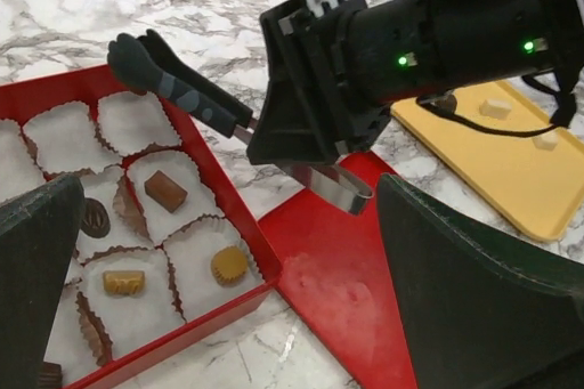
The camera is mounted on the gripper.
From the camera's view, which way, right or left, would the red lid need to slide to meet the gripper?
=> Left.
Is the part of the red box at pixel (14, 102) lost if only the right half of the frame is kept?
=> Yes.
